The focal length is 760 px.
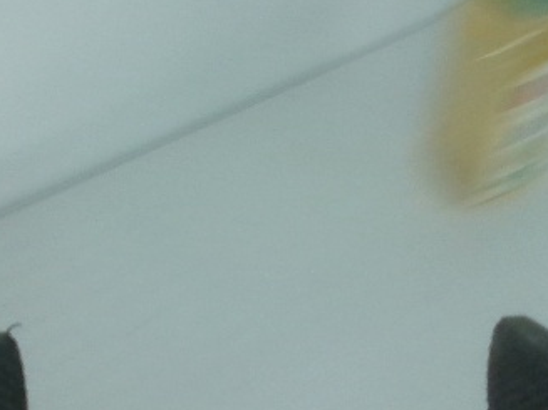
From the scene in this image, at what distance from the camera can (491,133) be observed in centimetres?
43.8

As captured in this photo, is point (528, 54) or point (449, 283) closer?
point (528, 54)

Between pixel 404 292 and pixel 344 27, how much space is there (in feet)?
0.63

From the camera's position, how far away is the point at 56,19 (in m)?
0.40

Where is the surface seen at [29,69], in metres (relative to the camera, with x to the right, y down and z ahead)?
(-0.139, -0.077, 0.425)

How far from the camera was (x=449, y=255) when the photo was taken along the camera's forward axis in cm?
45.5

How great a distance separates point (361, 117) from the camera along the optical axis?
0.51 m

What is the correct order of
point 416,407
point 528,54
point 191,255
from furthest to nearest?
point 191,255, point 416,407, point 528,54

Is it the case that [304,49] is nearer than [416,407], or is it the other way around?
[416,407]

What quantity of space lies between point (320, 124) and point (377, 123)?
0.04 m

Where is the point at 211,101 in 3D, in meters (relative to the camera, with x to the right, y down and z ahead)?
(-0.043, -0.072, 0.524)

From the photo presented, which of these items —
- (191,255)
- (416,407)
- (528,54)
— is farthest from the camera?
(191,255)

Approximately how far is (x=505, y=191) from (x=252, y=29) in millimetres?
187

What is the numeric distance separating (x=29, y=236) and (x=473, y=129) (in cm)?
28.8

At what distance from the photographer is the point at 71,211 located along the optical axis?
50.0cm

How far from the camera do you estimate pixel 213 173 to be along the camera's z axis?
50.1 centimetres

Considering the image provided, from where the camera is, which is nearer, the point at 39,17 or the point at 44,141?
the point at 39,17

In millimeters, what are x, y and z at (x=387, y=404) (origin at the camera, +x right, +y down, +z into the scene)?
(61, 108, 419)

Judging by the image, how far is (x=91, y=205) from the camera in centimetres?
50.0

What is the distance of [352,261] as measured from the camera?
45.9 cm

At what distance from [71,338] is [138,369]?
0.05 metres

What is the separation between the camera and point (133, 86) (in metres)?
0.48

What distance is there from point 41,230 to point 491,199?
288mm
